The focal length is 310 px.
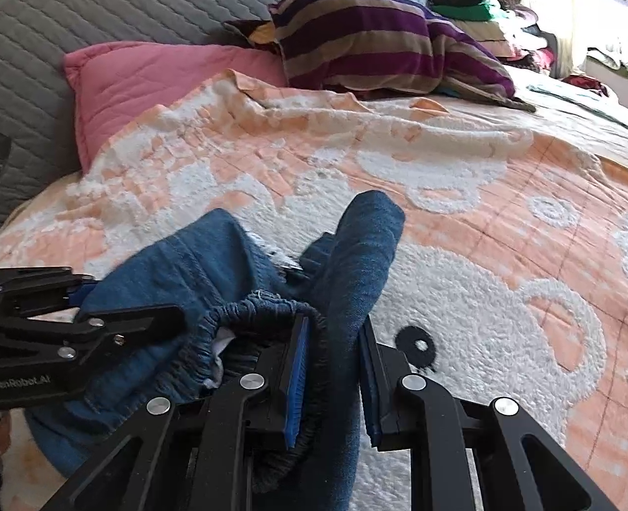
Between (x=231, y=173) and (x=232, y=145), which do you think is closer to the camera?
(x=231, y=173)

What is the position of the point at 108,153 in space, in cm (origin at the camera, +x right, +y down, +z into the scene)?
(-34.0, -16.4, 39.7)

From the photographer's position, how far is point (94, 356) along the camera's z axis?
99mm

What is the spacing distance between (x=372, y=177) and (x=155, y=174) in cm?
31.7

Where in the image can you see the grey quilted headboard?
(130, 0)

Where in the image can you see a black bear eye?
(417,346)

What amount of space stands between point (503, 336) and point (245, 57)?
0.672 metres

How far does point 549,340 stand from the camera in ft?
0.521

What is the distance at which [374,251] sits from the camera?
128 mm

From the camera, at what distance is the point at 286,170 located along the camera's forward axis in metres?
0.364

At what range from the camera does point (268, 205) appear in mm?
310

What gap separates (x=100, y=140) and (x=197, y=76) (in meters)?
0.222

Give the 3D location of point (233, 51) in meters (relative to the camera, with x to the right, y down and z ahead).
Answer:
(-0.184, -0.446, 0.546)

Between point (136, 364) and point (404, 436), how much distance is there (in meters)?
0.111

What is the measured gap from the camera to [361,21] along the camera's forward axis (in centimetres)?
45.2

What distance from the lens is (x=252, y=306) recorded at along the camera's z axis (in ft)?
0.406

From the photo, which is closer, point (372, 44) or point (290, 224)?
point (290, 224)

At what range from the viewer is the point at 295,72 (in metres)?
0.508

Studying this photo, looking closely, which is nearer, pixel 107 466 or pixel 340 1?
pixel 107 466
